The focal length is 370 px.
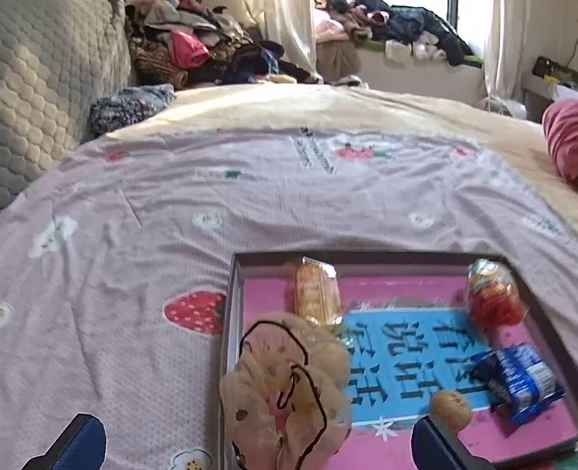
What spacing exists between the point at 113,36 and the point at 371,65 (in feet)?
6.26

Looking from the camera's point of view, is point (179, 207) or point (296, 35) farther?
point (296, 35)

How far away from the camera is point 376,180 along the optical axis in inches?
22.28

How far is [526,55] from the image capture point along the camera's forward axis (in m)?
2.34

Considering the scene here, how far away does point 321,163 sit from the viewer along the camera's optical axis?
621 mm

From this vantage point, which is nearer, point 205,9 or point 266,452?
point 266,452

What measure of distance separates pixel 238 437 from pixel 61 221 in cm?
42.1

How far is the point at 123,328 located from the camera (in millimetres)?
302

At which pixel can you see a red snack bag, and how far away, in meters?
(493, 290), 0.295 meters

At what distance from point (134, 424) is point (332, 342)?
155 millimetres

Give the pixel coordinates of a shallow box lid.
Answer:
(575, 381)

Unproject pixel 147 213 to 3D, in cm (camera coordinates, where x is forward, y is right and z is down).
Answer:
(46.8, -18.8, -3.4)

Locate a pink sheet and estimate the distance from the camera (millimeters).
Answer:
(125,273), 367 millimeters

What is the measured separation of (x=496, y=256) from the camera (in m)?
0.37

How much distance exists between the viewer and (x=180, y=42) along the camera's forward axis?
144.9 centimetres

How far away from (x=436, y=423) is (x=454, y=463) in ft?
0.06

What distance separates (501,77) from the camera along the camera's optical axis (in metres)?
2.33

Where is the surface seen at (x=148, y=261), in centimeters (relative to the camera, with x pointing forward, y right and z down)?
(38.3, -15.3, 2.5)

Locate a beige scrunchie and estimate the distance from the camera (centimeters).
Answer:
[284,409], 20.7 centimeters

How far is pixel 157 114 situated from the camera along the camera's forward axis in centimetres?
109.1

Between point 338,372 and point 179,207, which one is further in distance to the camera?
point 179,207
